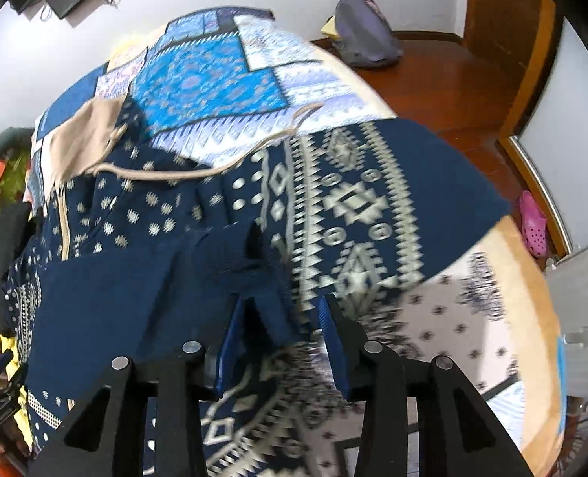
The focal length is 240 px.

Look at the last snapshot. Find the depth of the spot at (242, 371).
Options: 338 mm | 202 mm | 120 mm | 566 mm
120 mm
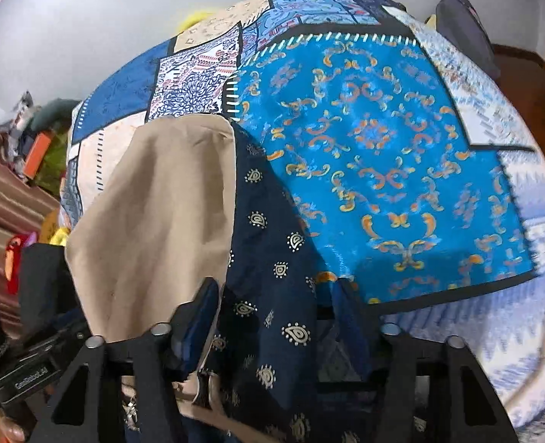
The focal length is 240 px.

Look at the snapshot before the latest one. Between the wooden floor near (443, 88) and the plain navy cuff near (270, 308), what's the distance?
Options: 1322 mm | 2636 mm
1322 mm
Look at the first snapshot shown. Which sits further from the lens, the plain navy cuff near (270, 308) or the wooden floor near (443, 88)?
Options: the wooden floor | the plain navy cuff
the wooden floor
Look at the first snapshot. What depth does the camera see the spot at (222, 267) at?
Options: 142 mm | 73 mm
142 mm
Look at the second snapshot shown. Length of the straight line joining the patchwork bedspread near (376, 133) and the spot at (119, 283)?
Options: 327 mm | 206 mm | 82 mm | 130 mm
206 mm
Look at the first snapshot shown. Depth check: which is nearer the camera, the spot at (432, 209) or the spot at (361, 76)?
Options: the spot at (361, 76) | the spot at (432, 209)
the spot at (432, 209)
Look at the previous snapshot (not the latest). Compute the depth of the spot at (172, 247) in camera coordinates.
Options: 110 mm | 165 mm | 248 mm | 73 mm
165 mm
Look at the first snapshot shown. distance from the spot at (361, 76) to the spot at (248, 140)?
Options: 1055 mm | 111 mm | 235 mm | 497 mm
1055 mm
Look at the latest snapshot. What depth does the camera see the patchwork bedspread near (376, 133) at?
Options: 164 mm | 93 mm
164 mm
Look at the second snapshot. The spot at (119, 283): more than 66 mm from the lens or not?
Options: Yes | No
Yes
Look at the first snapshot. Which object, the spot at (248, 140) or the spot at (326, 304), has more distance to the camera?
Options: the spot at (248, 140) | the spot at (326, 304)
the spot at (248, 140)
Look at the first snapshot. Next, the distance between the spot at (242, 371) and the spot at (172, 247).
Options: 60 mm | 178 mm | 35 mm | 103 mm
103 mm
